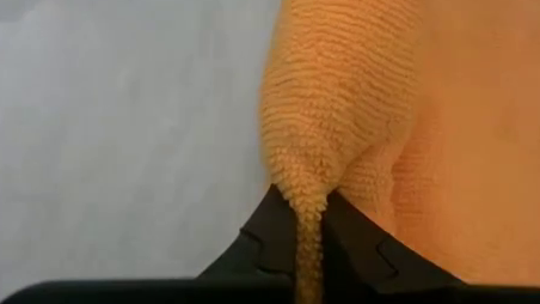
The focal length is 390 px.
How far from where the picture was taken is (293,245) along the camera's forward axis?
0.233ft

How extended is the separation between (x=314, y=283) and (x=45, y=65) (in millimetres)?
125

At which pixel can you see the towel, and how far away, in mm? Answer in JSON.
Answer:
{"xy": [308, 196], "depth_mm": 93}

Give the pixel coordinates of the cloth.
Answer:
(305, 229)

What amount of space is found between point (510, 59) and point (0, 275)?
18.7cm

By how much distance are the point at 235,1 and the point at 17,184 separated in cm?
10.2

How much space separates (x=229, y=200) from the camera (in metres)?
0.124

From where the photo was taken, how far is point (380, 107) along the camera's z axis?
4.48 inches

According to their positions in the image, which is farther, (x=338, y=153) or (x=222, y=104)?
(x=222, y=104)

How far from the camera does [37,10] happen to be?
0.152m

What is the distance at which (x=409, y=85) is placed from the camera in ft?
0.395

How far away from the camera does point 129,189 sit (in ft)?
0.412

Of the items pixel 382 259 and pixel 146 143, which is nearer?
pixel 382 259

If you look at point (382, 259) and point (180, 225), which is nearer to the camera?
point (382, 259)

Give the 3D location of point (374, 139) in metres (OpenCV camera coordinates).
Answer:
(0.031, -0.004, 0.115)

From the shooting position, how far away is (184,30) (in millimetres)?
146

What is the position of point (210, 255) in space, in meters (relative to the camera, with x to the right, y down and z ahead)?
(-0.018, 0.031, 0.118)

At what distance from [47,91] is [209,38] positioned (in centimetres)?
6.2

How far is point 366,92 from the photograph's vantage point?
11.0 centimetres
